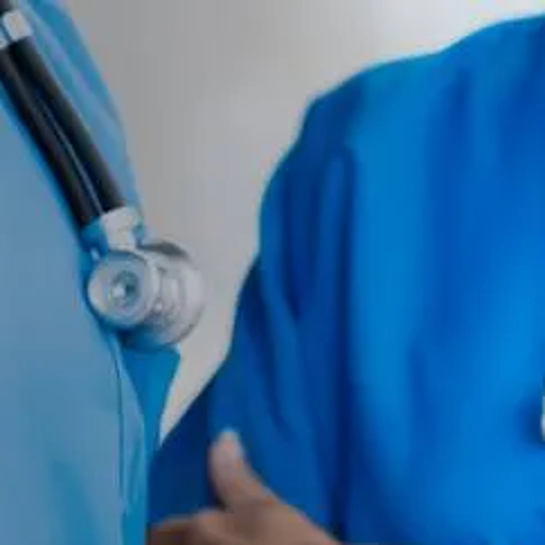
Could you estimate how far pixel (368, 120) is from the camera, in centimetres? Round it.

153 centimetres

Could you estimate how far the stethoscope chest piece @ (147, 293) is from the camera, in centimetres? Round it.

135 centimetres

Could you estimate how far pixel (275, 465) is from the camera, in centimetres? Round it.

150 centimetres

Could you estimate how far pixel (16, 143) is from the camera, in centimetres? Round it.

136 centimetres

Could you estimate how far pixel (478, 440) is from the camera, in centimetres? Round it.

143 centimetres

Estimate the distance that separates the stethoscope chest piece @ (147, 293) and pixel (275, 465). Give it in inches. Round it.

8 inches

